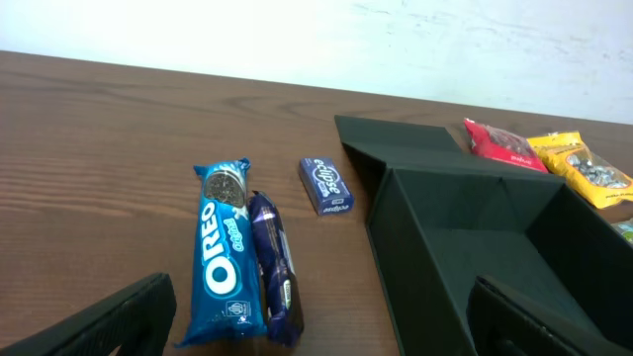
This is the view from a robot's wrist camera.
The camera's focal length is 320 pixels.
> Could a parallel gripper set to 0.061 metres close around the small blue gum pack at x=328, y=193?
yes
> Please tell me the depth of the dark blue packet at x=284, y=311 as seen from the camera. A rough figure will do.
0.22 metres
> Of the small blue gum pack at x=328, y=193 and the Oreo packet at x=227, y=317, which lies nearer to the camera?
the Oreo packet
